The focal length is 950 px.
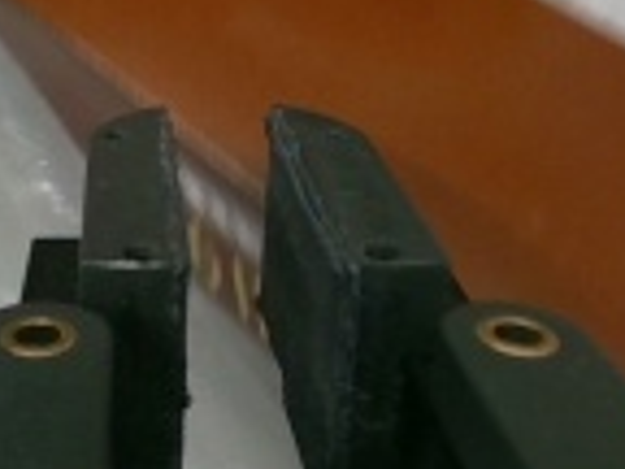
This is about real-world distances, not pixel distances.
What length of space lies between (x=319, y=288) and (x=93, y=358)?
20mm

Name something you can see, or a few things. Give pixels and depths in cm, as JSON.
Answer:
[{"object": "long reddish-brown box", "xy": [562, 193], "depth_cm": 9.6}]

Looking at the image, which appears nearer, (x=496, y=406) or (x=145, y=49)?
(x=496, y=406)

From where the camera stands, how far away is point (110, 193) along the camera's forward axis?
79mm

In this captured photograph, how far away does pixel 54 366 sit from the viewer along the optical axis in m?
0.063

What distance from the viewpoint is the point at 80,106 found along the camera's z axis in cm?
13.7

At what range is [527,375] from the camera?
6.7 centimetres

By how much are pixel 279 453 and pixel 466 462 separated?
0.290 feet

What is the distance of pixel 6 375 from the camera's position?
6.2cm

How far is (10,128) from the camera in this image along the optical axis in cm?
19.1

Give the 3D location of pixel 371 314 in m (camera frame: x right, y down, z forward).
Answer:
(0.004, 0.006, 0.073)

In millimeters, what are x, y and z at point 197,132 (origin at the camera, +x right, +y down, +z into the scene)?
(-12, -11, 101)

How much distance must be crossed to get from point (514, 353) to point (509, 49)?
0.150 feet

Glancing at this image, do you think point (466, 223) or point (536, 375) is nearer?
point (536, 375)

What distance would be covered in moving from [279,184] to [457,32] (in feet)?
0.105

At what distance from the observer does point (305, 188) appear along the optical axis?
3.23 inches

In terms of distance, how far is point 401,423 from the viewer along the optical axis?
77 millimetres
